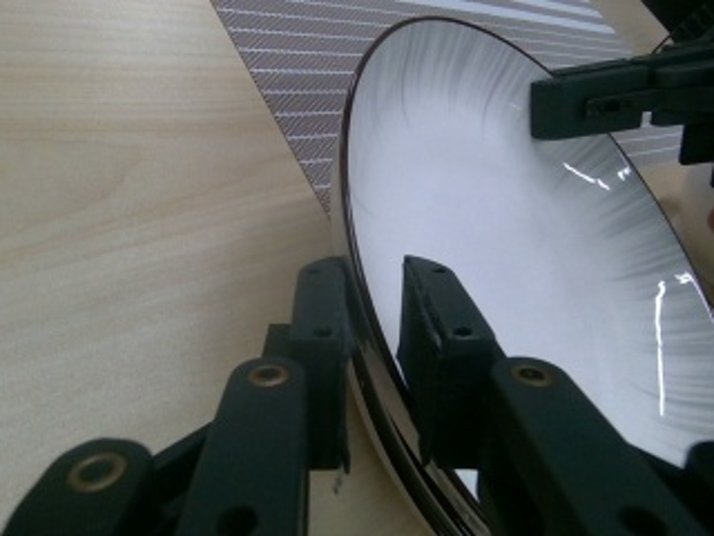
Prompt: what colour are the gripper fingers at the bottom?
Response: they're black.

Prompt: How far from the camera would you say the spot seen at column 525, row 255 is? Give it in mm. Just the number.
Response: 194

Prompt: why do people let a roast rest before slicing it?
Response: resting helps the meat hold on to its juices when it's cut.

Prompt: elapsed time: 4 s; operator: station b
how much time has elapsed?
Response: 4 s have elapsed.

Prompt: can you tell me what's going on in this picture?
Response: a gripper has its fingers on either side of the rim of a shiny white dish with a dark edge, over a light wooden surface with a striped mat, while another dark gripper touches the dish at the upper right.

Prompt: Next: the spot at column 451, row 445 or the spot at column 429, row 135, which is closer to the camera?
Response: spot at column 451, row 445

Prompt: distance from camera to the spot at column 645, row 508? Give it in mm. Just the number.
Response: 47

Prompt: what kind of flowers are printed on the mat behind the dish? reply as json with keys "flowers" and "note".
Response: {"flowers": null, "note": "the mat has stripes on it, not flowers"}

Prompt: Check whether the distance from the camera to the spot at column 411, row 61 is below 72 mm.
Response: Nope.

